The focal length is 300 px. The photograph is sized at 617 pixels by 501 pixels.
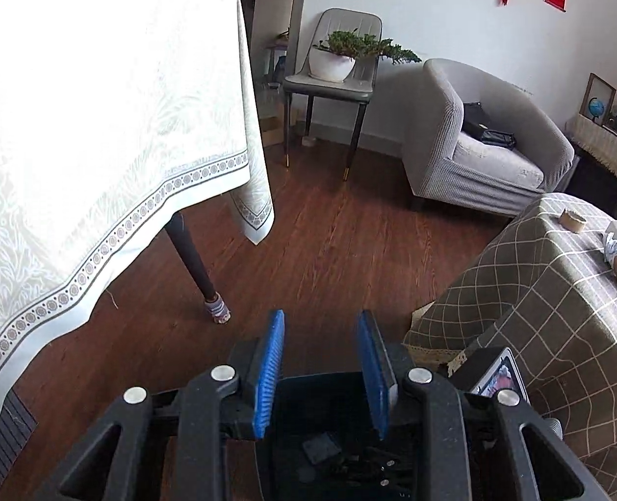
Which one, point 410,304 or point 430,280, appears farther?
point 430,280

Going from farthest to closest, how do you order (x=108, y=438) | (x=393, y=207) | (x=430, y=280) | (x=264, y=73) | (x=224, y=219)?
1. (x=264, y=73)
2. (x=393, y=207)
3. (x=224, y=219)
4. (x=430, y=280)
5. (x=108, y=438)

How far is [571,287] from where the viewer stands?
22.1 cm

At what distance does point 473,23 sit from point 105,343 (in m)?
2.066

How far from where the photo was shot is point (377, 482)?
0.466m

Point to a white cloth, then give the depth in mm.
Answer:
(77, 137), 178 mm

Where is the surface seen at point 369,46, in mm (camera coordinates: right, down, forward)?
(271, -930, 1127)

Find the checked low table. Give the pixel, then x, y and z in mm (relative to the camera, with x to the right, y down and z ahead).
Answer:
(568, 333), at (256, 86, 207)

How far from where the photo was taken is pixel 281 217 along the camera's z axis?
3.682ft

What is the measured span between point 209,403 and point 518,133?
1600 millimetres

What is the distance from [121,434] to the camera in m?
0.052

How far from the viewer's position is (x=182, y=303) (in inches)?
30.66

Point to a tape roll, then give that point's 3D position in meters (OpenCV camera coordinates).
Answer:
[573, 220], at (0.361, -0.037, 0.293)

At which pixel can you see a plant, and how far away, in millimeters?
(351, 43), 1038 millimeters

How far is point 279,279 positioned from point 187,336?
12.67 inches

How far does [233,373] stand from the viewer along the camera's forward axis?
7.9cm

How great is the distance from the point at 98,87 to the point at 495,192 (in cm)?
129.6

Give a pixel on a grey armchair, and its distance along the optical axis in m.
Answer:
[484, 147], 1.013 m

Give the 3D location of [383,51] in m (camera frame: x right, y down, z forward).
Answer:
(0.350, -0.952, 1.182)

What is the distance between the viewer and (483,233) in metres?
1.198

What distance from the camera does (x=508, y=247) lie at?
0.375 m

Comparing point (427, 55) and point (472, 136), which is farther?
point (427, 55)
